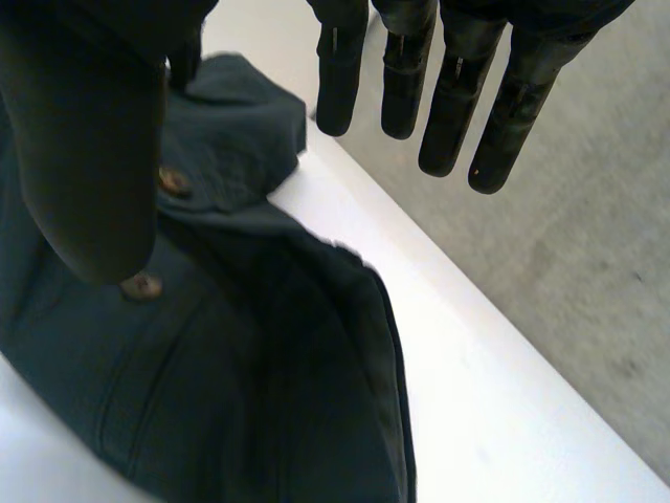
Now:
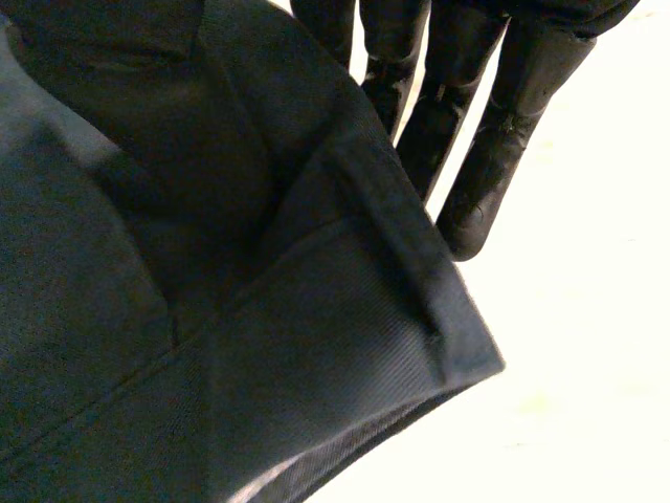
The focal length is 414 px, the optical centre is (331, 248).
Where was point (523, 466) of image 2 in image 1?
out of view
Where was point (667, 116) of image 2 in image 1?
out of view
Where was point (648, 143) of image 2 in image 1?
out of view
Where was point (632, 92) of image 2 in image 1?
out of view
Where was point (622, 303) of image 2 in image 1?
out of view
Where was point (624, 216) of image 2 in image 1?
out of view
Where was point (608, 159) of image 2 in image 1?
out of view
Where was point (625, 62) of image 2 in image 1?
out of view
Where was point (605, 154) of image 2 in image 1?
out of view
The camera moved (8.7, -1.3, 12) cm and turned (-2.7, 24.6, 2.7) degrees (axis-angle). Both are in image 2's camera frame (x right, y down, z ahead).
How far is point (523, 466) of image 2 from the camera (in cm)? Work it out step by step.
In image 1: out of view, so can't triangulate
Depth ≈ 48.4 cm
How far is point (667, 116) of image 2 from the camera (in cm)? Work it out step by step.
In image 1: out of view, so can't triangulate
Depth ≈ 45.1 cm
